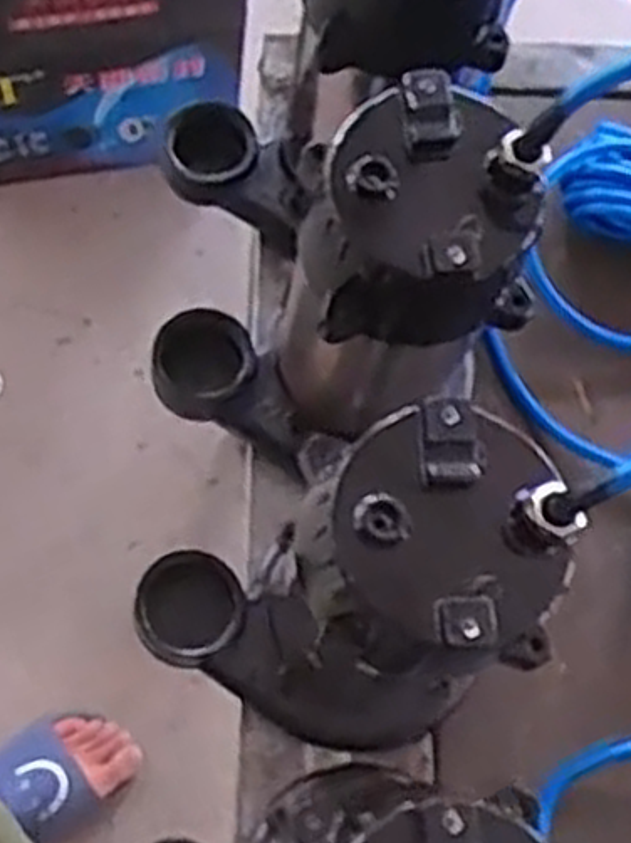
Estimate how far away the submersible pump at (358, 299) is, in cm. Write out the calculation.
Edge pixels: (160, 400), (511, 121)
Actual size ≈ 20.4 cm
Size in the image = sqrt((511 - 160)^2 + (400 - 121)^2) = 448 px
Focal length ≈ 1200 px
Distance = focal length * actual size / size in the image = 1200 * 20.4 / 448 = 54.6 cm
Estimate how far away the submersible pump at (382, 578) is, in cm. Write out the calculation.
Edge pixels: (167, 663), (531, 438)
Actual size ≈ 17.9 cm
Size in the image = sqrt((531 - 167)^2 + (663 - 438)^2) = 428 px
Distance = focal length * actual size / size in the image = 1200 * 17.9 / 428 = 50.2 cm
